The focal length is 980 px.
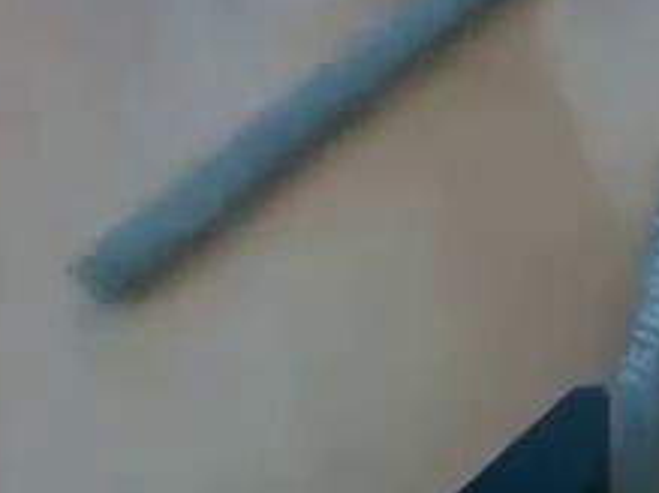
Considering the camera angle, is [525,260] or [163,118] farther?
[163,118]

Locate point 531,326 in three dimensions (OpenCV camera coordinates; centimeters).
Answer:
(2.4, 1.0, 11.7)

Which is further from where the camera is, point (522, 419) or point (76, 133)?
point (76, 133)

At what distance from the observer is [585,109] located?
130 mm

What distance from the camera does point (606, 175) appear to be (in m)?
0.12

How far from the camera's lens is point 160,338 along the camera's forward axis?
0.14 m

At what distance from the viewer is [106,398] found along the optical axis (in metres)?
0.13

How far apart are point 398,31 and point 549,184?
1.41 inches

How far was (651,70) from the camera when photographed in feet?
0.42

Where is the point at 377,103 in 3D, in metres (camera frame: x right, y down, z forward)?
(0.007, -0.020, 0.143)

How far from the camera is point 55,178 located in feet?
0.52

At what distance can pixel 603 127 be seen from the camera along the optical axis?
0.416ft

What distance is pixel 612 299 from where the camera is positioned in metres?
0.11

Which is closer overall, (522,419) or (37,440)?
(522,419)

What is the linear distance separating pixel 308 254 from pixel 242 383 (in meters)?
0.02

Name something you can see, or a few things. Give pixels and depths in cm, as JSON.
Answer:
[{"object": "grey stick", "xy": [639, 365], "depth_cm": 10.8}]
